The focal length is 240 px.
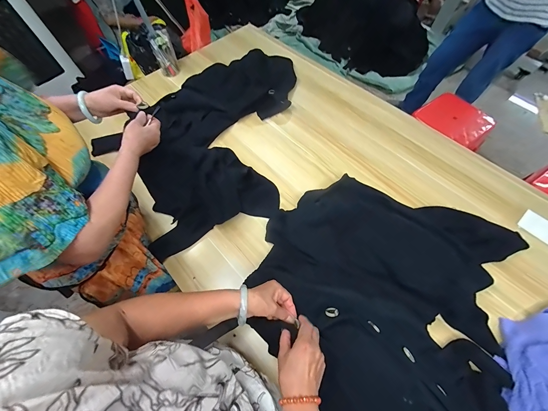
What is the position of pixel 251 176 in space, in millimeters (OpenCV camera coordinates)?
(-70, -89, 746)

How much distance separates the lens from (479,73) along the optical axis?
1.41m

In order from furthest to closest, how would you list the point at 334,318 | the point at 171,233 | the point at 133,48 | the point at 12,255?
the point at 133,48
the point at 171,233
the point at 334,318
the point at 12,255

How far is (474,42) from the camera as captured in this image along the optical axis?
1337 mm

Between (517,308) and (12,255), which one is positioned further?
(517,308)

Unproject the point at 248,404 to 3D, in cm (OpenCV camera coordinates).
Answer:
(-3.3, 25.9, 31.7)

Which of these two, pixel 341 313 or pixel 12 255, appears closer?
pixel 12 255

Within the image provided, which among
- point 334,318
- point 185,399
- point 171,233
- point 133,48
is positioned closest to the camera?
point 185,399

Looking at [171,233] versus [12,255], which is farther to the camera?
[171,233]

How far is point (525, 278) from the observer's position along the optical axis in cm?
62.6

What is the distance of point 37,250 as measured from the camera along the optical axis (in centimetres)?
32.5

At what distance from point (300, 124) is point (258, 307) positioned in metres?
0.71

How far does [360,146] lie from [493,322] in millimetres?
606

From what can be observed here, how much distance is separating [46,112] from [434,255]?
85.6 centimetres

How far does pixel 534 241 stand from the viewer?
67.1cm

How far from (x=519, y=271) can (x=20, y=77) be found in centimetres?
125.3

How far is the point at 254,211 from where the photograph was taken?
2.335 ft

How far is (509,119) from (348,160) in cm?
191.4

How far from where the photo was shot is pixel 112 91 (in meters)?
0.54

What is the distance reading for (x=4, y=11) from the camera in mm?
1165

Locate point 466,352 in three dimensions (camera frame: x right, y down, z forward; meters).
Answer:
(0.433, 0.333, 0.551)

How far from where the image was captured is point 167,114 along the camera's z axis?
0.90 m

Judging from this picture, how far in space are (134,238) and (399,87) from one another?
7.248 ft
